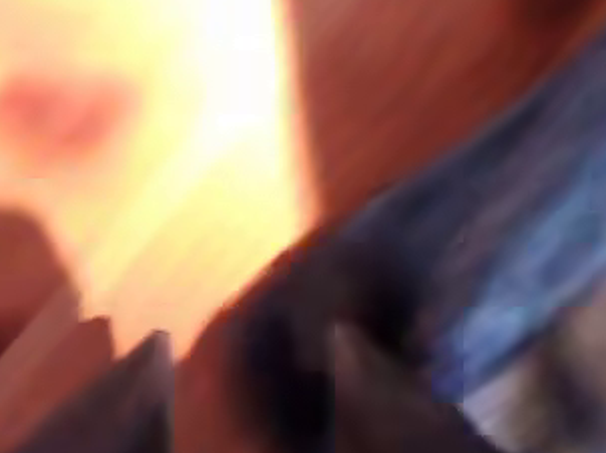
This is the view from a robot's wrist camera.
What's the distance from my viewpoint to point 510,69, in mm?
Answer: ~187 millimeters
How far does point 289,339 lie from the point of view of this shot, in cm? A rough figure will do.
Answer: ~18 centimeters
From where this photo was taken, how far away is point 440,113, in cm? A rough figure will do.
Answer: ~19 centimeters
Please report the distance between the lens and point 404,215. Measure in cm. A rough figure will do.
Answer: ~18 centimeters
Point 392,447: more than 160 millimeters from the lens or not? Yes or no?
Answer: no
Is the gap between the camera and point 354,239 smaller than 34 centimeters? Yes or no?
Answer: yes
